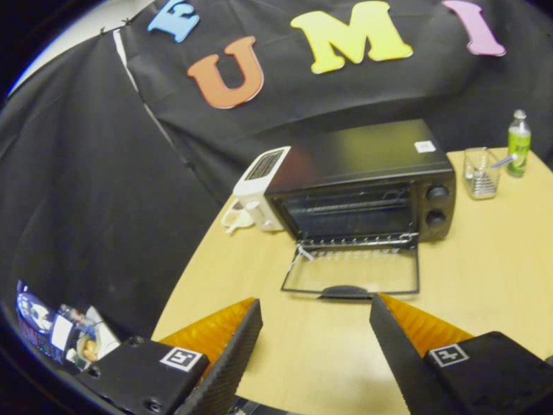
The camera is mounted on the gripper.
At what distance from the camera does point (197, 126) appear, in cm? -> Roughly 90.3 cm.
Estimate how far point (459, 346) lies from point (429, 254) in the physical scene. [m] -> I get 0.378 m.
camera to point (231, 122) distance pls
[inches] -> It's 33.5 in away.
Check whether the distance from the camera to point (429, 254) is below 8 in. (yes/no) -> No.
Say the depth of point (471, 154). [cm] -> Estimated at 41.9 cm.
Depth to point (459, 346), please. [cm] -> 5.3 cm, roughly.
